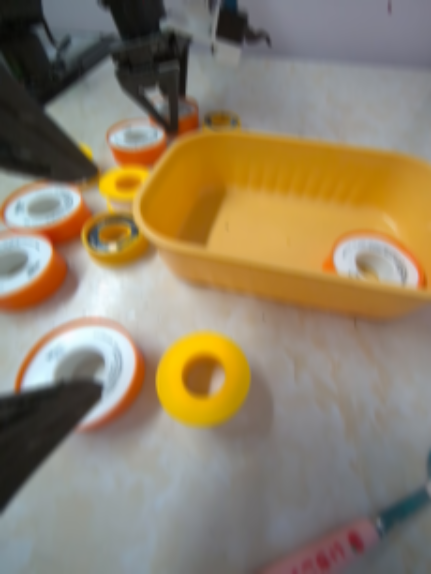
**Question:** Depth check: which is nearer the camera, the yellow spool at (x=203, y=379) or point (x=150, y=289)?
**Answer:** The yellow spool at (x=203, y=379).

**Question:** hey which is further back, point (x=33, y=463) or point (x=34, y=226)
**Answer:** Point (x=34, y=226).

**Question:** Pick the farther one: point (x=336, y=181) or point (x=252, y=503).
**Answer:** Point (x=336, y=181).

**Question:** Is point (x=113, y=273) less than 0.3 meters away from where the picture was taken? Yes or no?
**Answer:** Yes.

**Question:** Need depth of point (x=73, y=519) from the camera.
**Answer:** 0.146 meters.

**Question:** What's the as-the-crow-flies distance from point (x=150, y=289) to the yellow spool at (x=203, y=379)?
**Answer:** 0.094 meters.

